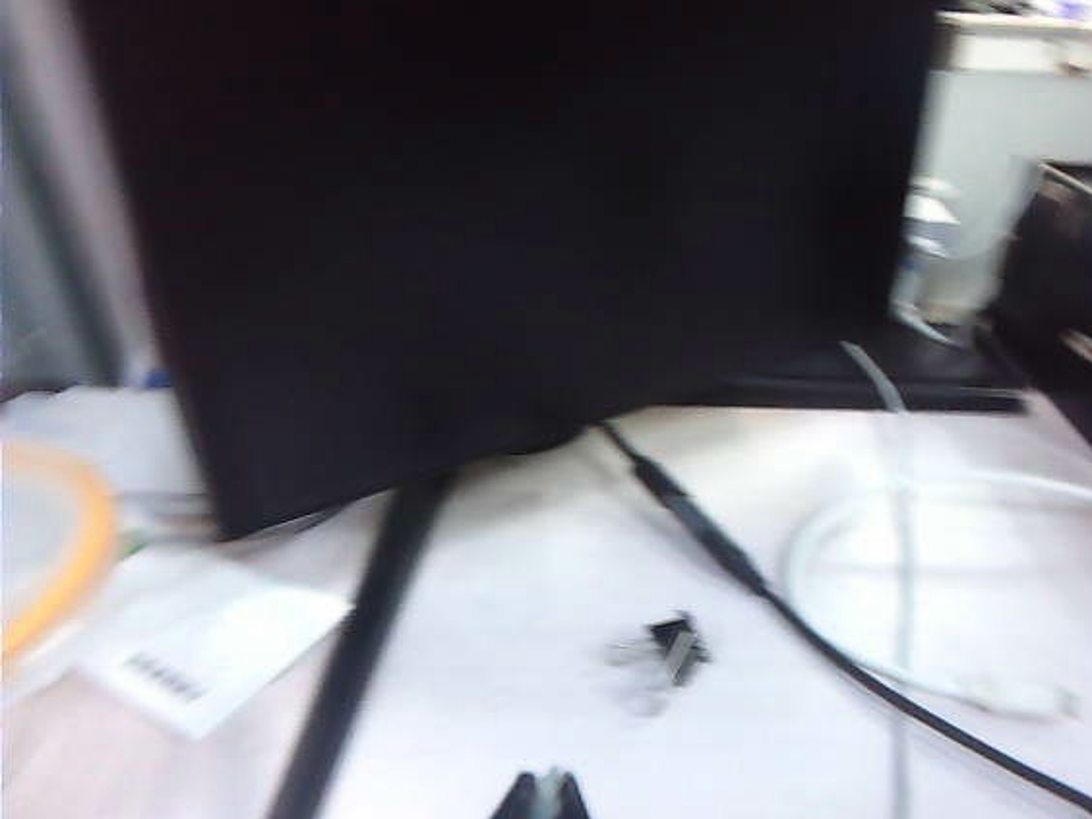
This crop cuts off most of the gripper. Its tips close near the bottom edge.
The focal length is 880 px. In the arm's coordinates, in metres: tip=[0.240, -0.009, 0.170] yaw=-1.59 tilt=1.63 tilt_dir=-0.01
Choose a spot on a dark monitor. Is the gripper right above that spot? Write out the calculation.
Dark monitor: pixel (454, 225)
Where the gripper would land: below the image
Gap right in the image ≈ -0.058 m
Gap up in the image ≈ 0.239 m
Image right, in the arm's axes = (cos(yaw), sin(yaw)) = (cos(-1.59), sin(-1.59)) = (-0.019, -1.000)
Image up, in the arm's axes = (-sin(yaw), cos(yaw)) = (1.000, -0.019)
Move = gap right × image right + gap up × image up = -0.058 × (-0.019, -1.000) + 0.239 × (1.000, -0.019) = (0.240, 0.053) m
New position = tip + move = (0.240, -0.009) + (0.240, 0.053) = (0.480, 0.044) m
Length of the move = √(0.240² + 0.053²) = 0.246 m
Lined up (within 0.02 m)? 0.246 ≥ 0.02, so no
